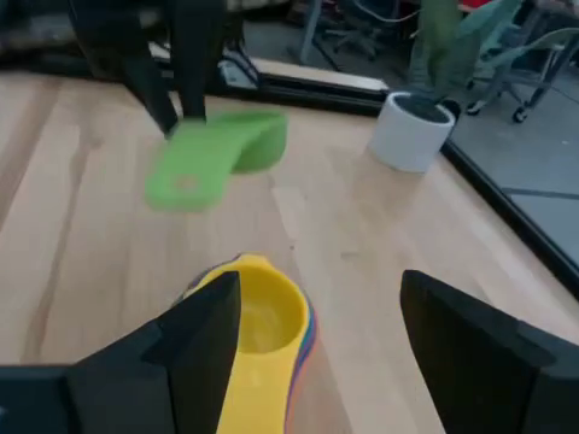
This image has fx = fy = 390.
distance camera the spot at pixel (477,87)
about 3691 mm
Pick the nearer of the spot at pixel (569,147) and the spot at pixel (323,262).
the spot at pixel (323,262)
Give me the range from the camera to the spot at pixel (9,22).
about 170 mm
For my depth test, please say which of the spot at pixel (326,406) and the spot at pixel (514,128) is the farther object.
the spot at pixel (514,128)
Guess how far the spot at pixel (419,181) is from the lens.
about 511 mm
